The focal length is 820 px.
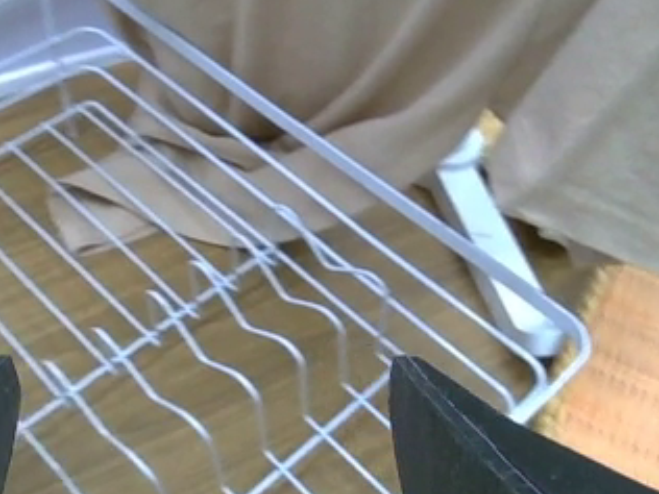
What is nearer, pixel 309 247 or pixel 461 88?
pixel 461 88

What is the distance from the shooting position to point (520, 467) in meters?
0.094

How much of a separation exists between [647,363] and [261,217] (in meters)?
0.249

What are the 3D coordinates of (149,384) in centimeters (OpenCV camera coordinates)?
(-10.4, 7.9, 46.0)

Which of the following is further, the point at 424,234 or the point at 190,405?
the point at 424,234

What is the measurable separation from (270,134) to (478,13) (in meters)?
0.193

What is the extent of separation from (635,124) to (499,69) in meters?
0.071

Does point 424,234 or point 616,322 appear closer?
point 616,322

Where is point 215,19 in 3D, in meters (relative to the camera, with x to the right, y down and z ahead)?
(-0.066, -0.131, 0.472)

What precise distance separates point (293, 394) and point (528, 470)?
0.387 meters

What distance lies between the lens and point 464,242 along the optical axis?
1.391 ft

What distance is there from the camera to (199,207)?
542 mm

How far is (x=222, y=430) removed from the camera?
0.451 metres

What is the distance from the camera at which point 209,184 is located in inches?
21.59

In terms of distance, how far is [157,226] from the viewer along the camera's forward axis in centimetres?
53.4

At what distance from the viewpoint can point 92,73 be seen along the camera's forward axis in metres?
0.629

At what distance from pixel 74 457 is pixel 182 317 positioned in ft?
0.360

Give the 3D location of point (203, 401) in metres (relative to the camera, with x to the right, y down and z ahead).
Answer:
(-0.073, 0.088, 0.461)

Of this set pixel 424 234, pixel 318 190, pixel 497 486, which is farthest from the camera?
pixel 424 234

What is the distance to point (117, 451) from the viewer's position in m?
0.432

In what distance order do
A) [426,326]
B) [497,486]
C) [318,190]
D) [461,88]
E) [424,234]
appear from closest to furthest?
[497,486] < [461,88] < [318,190] < [426,326] < [424,234]

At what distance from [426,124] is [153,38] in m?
0.202

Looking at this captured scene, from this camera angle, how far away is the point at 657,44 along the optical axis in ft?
1.000
